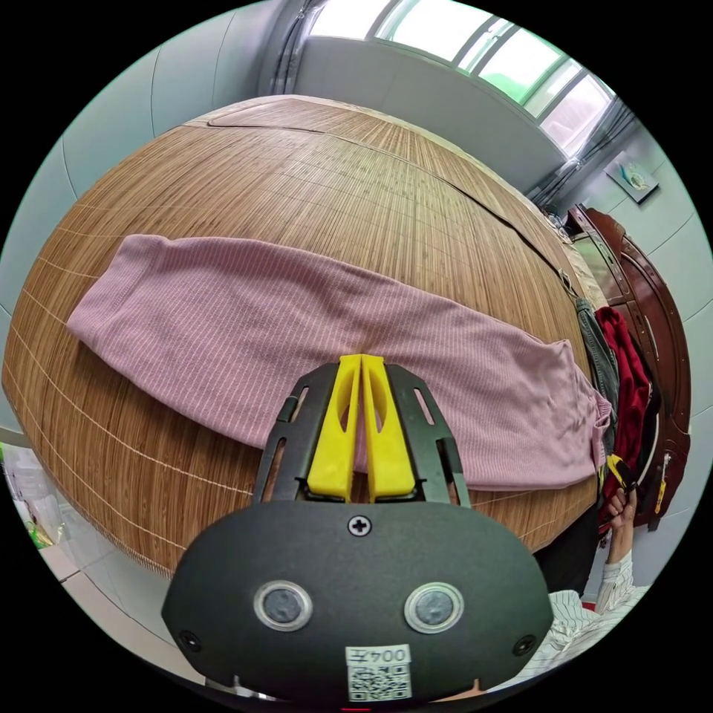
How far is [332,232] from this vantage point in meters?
0.229

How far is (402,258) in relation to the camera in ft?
0.819

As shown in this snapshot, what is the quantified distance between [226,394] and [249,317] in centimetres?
6.8

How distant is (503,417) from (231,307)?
12.22 inches

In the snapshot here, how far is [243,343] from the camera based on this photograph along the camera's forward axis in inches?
6.21

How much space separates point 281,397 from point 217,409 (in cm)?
5.1

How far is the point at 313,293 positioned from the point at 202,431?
0.500 feet

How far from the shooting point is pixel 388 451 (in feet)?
0.241

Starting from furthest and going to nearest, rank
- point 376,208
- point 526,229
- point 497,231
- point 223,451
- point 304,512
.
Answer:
point 526,229, point 497,231, point 376,208, point 223,451, point 304,512

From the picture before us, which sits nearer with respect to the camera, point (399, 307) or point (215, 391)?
point (215, 391)

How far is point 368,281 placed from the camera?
0.201 m

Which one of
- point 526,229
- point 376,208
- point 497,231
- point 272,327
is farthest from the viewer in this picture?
point 526,229

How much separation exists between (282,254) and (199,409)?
0.503 ft

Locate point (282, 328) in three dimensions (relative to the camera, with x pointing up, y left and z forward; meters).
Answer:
(0.029, 0.064, 0.169)

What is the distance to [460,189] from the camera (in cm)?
42.6

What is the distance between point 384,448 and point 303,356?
4.55 inches

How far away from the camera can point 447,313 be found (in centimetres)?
21.9

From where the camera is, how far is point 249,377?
0.498ft

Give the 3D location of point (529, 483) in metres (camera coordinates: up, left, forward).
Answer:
(-0.154, -0.220, 0.189)

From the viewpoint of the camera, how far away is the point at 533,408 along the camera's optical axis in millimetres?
230

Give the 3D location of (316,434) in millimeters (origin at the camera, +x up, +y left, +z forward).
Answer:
(-28, 16, 77)

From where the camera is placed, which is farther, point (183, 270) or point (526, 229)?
point (526, 229)

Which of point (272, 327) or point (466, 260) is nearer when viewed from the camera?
point (272, 327)
